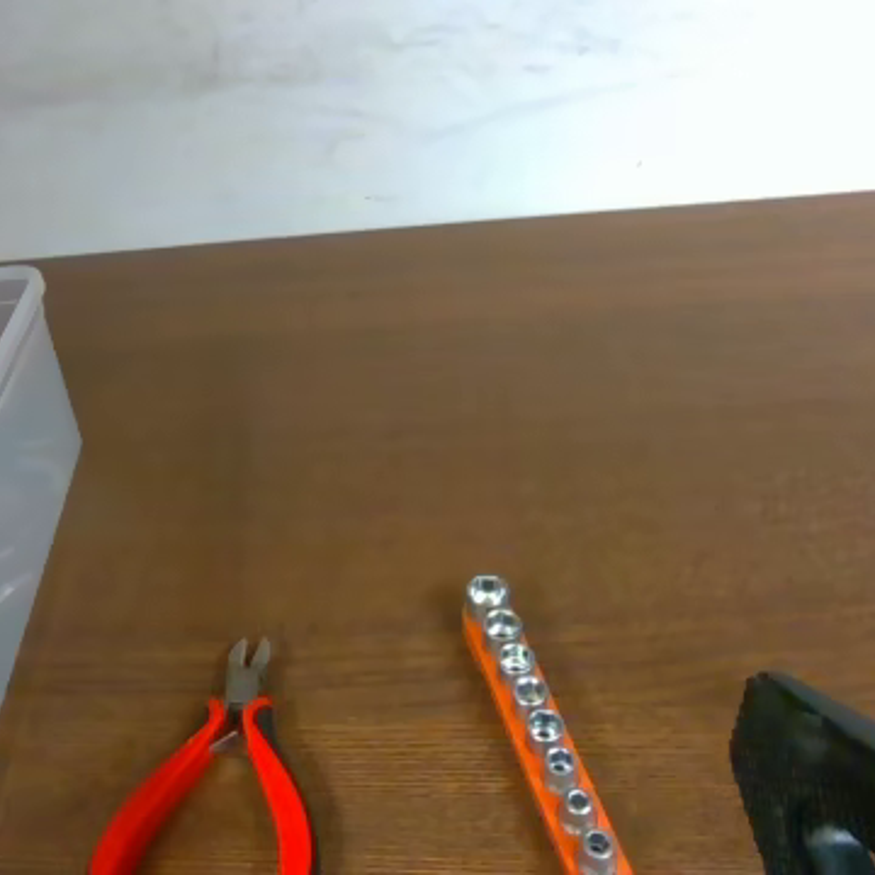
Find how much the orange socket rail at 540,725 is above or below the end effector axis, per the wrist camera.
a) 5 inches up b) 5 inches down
b
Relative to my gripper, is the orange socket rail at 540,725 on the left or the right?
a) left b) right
b
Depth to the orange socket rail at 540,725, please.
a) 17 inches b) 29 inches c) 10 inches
c
